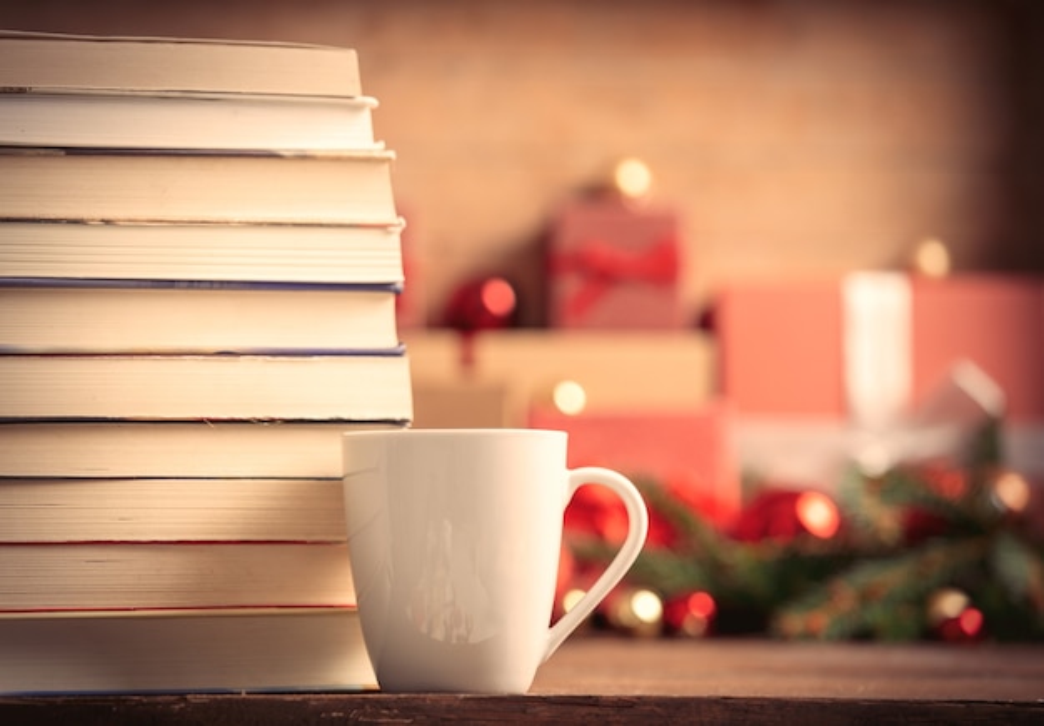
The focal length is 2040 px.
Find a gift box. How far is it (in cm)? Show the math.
Location: (657, 451)
Edge pixels: (529, 414), (737, 474)
Size in pixels = √((737 - 529)² + (474 - 414)²) = 216 px
True size ≈ 14.7 cm
Depth = focal length × true size / size in pixels = 2040 × 14.7 / 216 = 138.8 cm
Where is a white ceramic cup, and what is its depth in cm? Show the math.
Location: (467, 553)
Edge pixels: (437, 690), (494, 429)
Size in pixels = √((494 - 437)² + (690 - 429)²) = 267 px
True size ≈ 9.6 cm
Depth = focal length × true size / size in pixels = 2040 × 9.6 / 267 = 73.3 cm
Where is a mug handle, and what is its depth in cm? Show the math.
Location: (617, 561)
Edge pixels: (546, 660), (624, 476)
Size in pixels = √((624 - 546)² + (660 - 476)²) = 200 px
True size ≈ 7.4 cm
Depth = focal length × true size / size in pixels = 2040 × 7.4 / 200 = 75.5 cm
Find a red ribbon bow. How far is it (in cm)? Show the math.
Location: (614, 269)
Edge pixels: (554, 272), (677, 256)
Size in pixels = √((677 - 554)² + (272 - 256)²) = 124 px
True size ≈ 10.7 cm
Depth = focal length × true size / size in pixels = 2040 × 10.7 / 124 = 176.0 cm
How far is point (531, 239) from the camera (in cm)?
192.1
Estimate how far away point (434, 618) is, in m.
0.733
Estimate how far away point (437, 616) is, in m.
0.733
